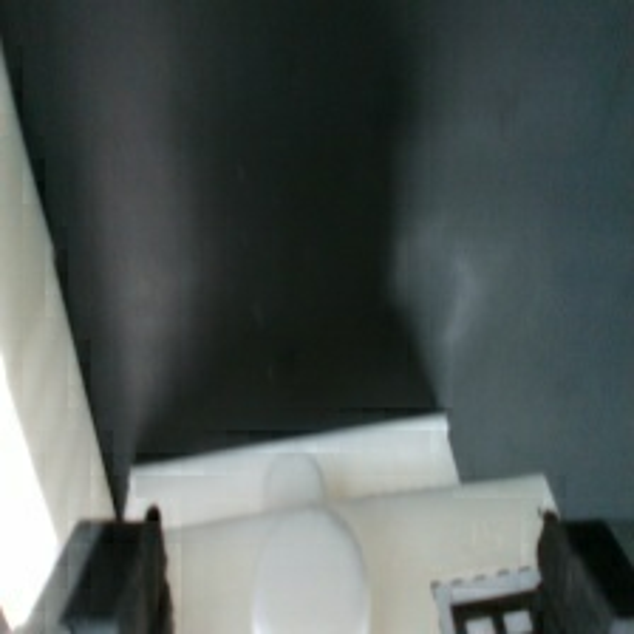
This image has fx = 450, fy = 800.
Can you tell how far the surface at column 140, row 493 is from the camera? around 14.7 cm
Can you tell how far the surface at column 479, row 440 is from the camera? around 16.6 cm
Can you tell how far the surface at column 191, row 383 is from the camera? around 14.3 cm
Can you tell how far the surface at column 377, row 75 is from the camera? around 11.7 cm
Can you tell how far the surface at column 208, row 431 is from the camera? around 15.0 cm
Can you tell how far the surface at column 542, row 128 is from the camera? around 12.8 cm
